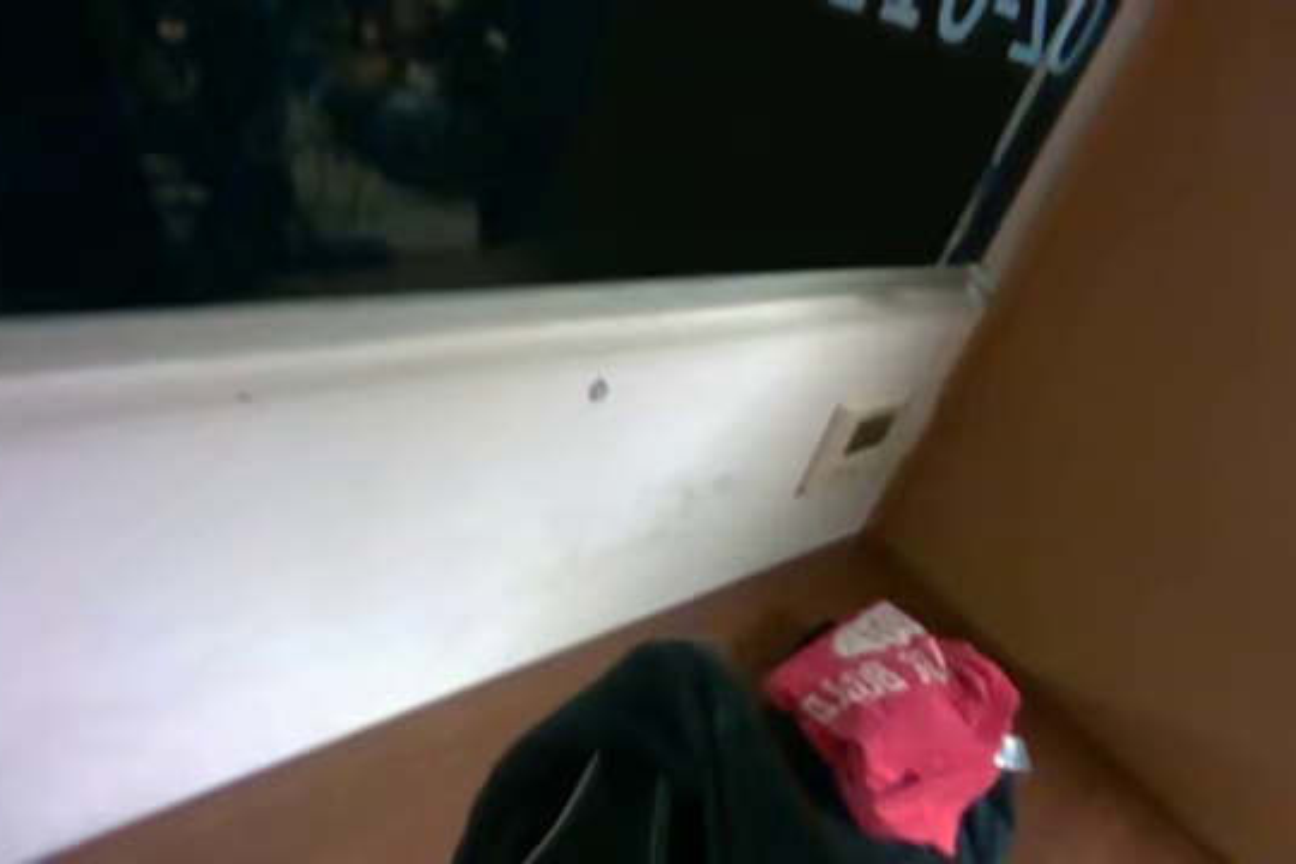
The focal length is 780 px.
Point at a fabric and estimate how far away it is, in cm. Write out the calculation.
Location: (898, 699)
Endpoints: (844, 623), (970, 804)
Size in pixels = √((970 − 844)² + (804 − 623)²) = 221 px
Actual size ≈ 19.7 cm
Distance = focal length × actual size / size in pixels = 780 × 19.7 / 221 = 69.5 cm
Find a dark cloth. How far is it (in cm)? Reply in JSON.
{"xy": [649, 778], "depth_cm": 6.7}
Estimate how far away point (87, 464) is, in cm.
38.3
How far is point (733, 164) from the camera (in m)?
0.616
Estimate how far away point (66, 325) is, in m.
0.387
